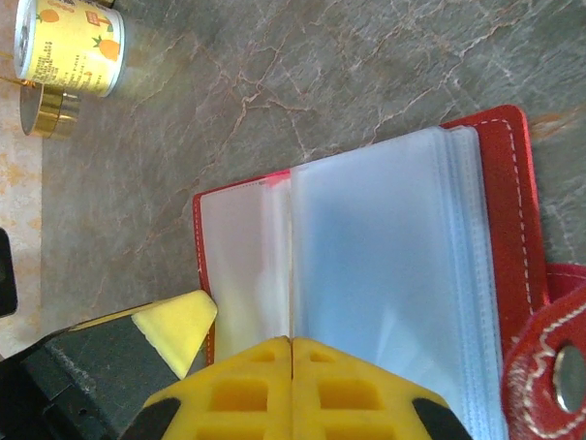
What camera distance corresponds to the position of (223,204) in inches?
7.46

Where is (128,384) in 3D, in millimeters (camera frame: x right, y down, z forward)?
(-68, 68, 157)

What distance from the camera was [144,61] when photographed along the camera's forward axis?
10.84 inches

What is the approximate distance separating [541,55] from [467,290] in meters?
0.064

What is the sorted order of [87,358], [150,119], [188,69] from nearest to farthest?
[87,358] → [188,69] → [150,119]

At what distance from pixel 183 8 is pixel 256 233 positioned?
0.531 ft

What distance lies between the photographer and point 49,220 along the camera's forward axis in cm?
46.5

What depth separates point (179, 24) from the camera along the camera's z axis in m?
0.238

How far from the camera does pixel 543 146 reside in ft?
0.314

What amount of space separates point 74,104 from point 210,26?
270 millimetres

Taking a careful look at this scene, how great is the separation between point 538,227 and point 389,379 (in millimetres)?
56

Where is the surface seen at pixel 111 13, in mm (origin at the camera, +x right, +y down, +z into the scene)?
(-149, -169, 306)

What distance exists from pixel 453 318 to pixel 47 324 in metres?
0.501

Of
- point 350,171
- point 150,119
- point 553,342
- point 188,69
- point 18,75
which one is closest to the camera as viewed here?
point 553,342

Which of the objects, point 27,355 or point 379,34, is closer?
point 379,34

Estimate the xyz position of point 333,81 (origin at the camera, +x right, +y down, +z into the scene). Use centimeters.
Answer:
(1.6, -5.4, 14.6)

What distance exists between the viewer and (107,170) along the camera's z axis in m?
0.324

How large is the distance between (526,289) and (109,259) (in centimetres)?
30.2

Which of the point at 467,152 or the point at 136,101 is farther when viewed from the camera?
the point at 136,101

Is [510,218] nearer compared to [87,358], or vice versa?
[510,218]

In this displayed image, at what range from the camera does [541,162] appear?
0.315 ft

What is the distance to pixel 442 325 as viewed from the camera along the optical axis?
10.2 cm

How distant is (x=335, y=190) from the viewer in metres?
0.131
